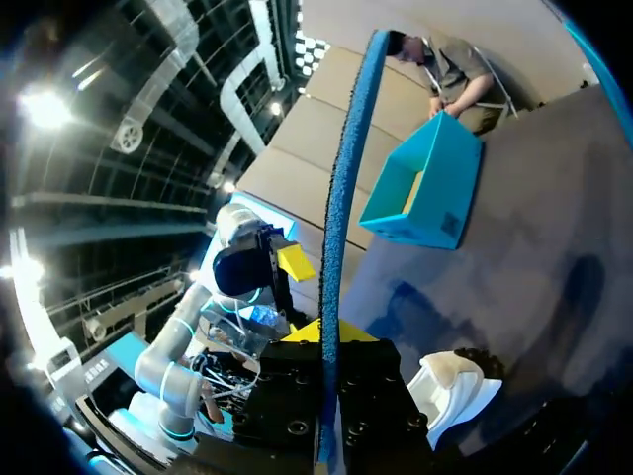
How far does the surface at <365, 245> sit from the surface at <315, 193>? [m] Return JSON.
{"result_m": 0.734}
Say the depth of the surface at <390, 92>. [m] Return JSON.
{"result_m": 1.910}
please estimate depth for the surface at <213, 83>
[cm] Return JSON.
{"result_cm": 284.4}
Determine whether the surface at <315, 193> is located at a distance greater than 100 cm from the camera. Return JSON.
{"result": true}
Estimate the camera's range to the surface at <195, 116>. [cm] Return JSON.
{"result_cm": 329.4}
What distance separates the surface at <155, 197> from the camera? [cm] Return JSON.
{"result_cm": 350.0}
